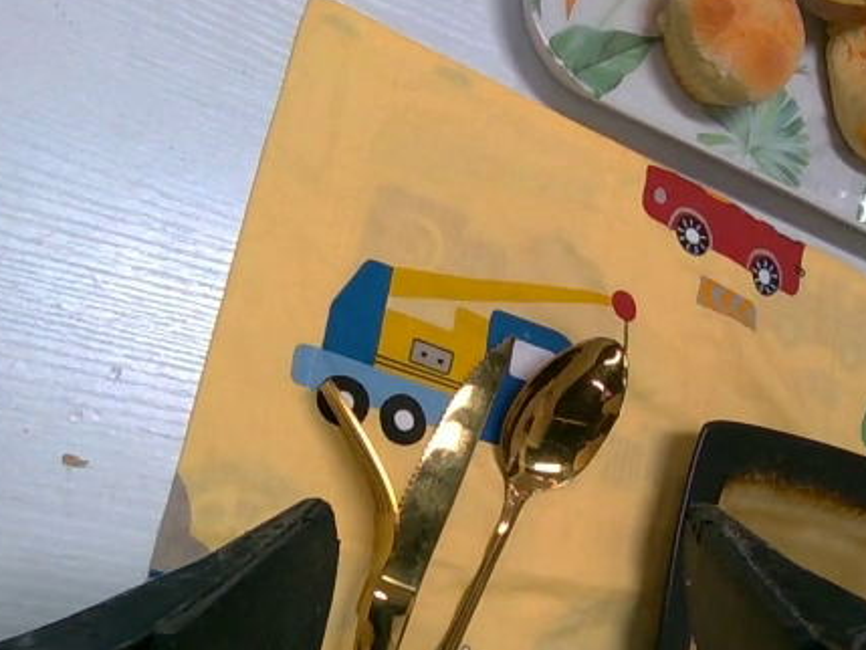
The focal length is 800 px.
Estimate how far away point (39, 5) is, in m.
0.239
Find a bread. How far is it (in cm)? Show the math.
Pixel: (733, 19)
Edges: (661, 28), (802, 28)
Size in pixels = 802 − 661 = 141 px
Actual size ≈ 6.3 cm
Distance from the camera = focal length × actual size / size in pixels = 800 × 6.3 / 141 = 35.7 cm
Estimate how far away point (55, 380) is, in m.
0.237
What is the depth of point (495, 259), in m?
0.313
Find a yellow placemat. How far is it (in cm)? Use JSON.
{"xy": [404, 170], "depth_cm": 29.5}
